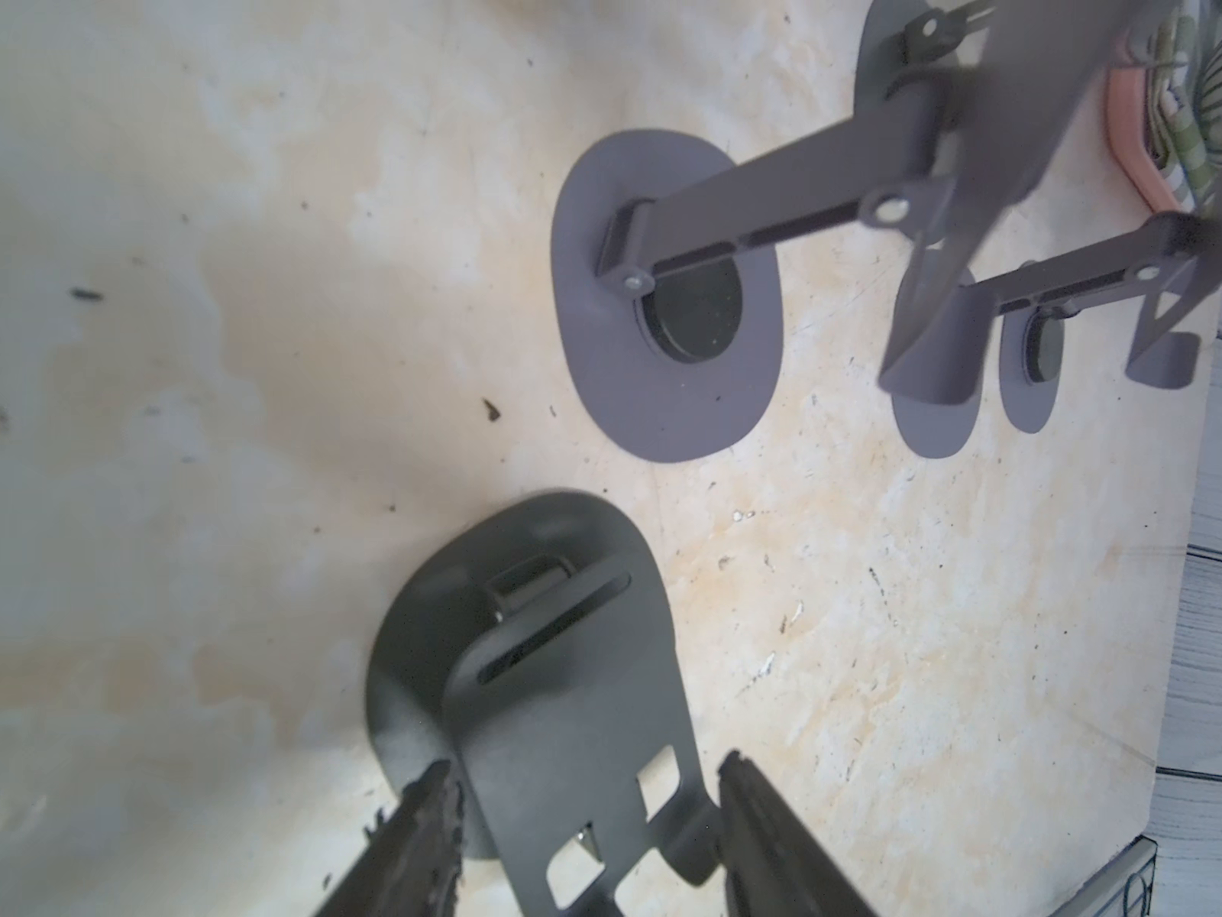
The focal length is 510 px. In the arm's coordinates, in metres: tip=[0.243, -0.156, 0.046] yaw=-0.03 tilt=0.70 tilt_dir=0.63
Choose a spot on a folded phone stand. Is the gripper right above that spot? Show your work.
Folded phone stand: pixel (542, 675)
Spot straight below the gripper: (522, 724)
Error right in the image ≈ 0.006 m
Error up in the image ≈ 0.009 m
Image right, in the arm's axes = (cos(yaw), sin(yaw)) = (cos(-0.03), sin(-0.03)) = (1.000, -0.030)
Image up, in the arm's axes = (-sin(yaw), cos(yaw)) = (0.030, 1.000)
Move = error right × image right + error up × image up = 0.006 × (1.000, -0.030) + 0.009 × (0.030, 1.000) = (0.006, 0.009) m
New position = tip + move = (0.243, -0.156) + (0.006, 0.009) = (0.249, -0.147) m
Distance to move = √(0.006² + 0.009²) = 0.011 m
Lined up (within 0.02 m)? 0.011 < 0.02, so yes
